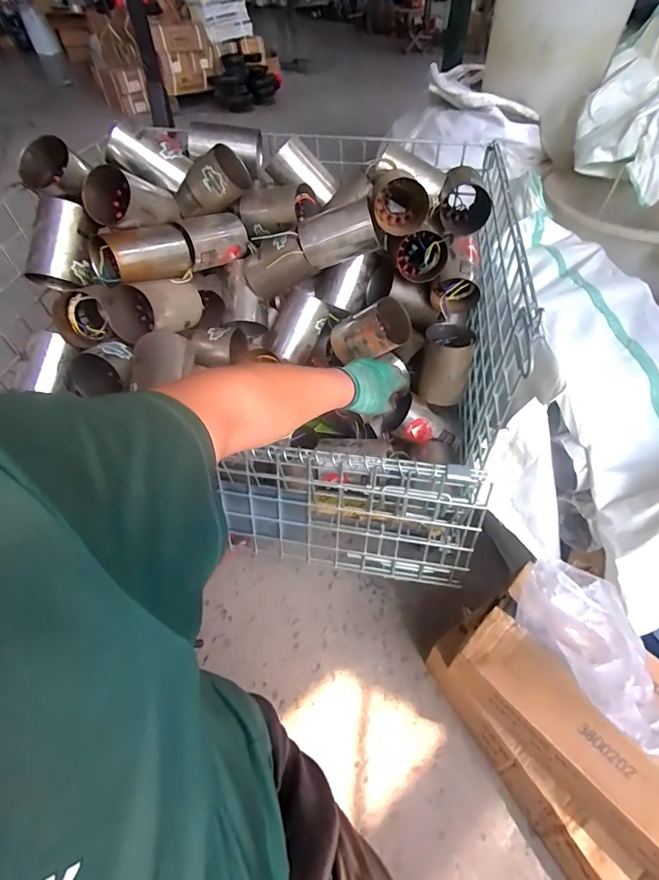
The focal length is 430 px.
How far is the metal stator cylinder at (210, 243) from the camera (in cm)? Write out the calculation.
Edge pixels: (188, 245), (246, 231)
Actual size ≈ 11.4 cm
Size in pixels = √((246 - 188)² + (245 - 231)²) = 60 px
Distance = focal length × actual size / size in pixels = 430 × 11.4 / 60 = 81.7 cm
